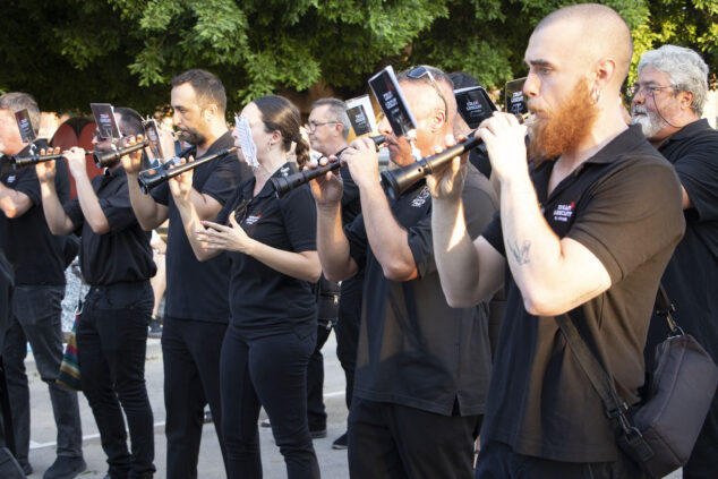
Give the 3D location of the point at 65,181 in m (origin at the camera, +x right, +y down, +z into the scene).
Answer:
(-1.96, -0.38, 5.84)

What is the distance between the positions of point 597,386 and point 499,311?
7.56 ft

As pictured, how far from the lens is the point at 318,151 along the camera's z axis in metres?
6.34

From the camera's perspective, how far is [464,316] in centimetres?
315

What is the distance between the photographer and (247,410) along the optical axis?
13.4 ft

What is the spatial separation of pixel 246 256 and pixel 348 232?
69 centimetres

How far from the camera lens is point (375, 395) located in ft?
10.3

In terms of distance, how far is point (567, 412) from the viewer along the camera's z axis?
2.21 m

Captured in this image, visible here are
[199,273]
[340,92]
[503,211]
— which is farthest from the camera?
[340,92]

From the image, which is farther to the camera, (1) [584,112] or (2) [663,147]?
(2) [663,147]

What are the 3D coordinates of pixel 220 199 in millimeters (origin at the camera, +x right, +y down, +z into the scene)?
(-740, -211, 4672)

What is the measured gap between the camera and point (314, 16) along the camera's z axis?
10656 mm

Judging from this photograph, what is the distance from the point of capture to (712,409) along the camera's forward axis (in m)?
3.47

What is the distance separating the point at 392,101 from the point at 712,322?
168 centimetres

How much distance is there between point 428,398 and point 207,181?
221 cm

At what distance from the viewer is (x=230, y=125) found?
13766 mm

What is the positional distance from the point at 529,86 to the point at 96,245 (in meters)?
3.35

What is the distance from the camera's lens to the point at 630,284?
2.24 meters

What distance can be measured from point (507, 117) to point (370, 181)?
37.4 inches

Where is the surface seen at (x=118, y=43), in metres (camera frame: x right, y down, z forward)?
(-2.97, -2.42, 10.82)

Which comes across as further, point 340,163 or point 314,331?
point 314,331

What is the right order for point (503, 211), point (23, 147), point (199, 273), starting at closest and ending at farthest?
point (503, 211) < point (199, 273) < point (23, 147)

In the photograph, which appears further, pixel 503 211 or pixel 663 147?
pixel 663 147
